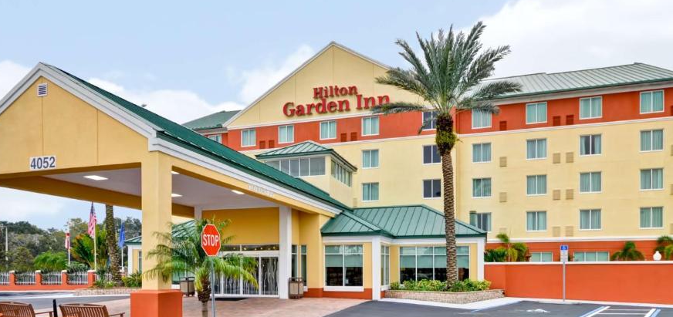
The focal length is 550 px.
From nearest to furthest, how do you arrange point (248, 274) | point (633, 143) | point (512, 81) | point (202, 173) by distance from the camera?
point (248, 274)
point (202, 173)
point (633, 143)
point (512, 81)

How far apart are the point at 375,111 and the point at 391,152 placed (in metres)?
14.0

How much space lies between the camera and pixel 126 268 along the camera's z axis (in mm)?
54836

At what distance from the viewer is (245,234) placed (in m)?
26.7

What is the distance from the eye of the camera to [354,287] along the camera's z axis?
26474 millimetres

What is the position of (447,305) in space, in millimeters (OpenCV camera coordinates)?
(4788, 6374, 23812)

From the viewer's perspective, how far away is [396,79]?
27329 millimetres

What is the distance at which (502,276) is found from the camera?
28.7 meters

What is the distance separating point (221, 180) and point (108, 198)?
25.2 feet

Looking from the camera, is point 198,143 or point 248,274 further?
point 198,143

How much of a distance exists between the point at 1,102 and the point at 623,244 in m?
37.2

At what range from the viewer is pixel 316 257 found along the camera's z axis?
88.4ft

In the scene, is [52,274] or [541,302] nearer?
[541,302]

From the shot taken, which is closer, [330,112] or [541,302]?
[541,302]

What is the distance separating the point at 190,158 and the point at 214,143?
661 centimetres

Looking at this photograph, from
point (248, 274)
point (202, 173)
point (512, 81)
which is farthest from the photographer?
point (512, 81)

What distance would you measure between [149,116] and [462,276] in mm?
17900

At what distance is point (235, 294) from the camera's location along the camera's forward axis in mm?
27171

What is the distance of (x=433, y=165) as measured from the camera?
138ft

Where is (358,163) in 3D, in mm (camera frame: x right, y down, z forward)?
(1753, 432, 44034)

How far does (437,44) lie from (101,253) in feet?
112

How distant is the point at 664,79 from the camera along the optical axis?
3718 centimetres

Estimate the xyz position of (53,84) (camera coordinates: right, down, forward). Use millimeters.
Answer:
(-7970, -2087, 15546)
